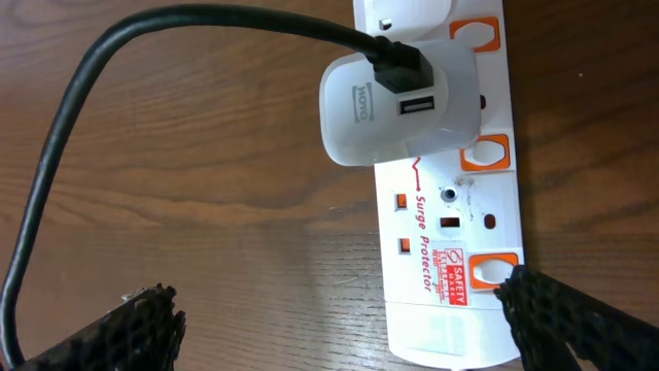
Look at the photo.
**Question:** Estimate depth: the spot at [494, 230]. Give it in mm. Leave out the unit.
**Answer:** 152

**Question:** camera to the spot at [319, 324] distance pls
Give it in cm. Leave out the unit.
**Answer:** 21.9

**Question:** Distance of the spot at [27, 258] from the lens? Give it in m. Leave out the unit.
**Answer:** 0.114

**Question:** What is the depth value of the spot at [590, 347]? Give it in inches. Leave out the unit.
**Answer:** 2.4

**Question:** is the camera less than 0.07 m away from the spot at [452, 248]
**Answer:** no

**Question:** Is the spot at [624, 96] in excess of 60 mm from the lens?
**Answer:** yes

